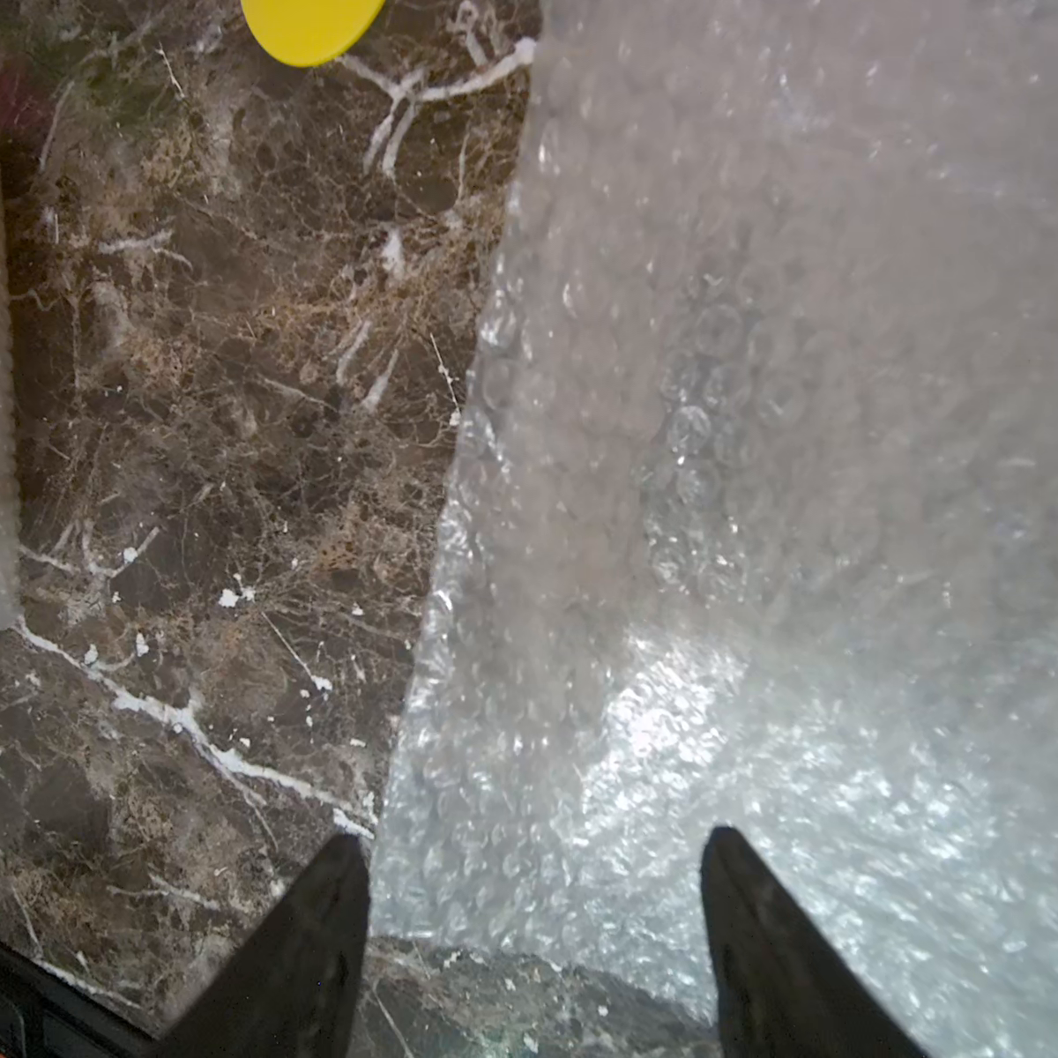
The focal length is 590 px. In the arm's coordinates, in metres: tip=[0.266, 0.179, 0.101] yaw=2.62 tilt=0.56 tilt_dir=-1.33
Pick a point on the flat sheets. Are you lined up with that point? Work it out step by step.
Flat sheets: pixel (882, 460)
Spot straight below the gripper: (656, 689)
Offset right in the picture ≈ 0.056 m
Offset up in the picture ≈ 0.062 m
Picture right, in the arm's axes = (cos(yaw), sin(yaw)) = (cos(2.62), sin(2.62)) = (-0.867, 0.498)
Picture up, in the arm's axes = (-sin(yaw), cos(yaw)) = (-0.498, -0.867)
Move = offset right × picture right + offset up × picture up = 0.056 × (-0.867, 0.498) + 0.062 × (-0.498, -0.867) = (-0.079, -0.026) m
Goal = tip + move = (0.266, 0.179) + (-0.079, -0.026) = (0.187, 0.153) m
Length of the move = √((-0.079)² + (-0.026)²) = 0.083 m
Lined up (within 0.02 m)? 0.083 ≥ 0.02, so no
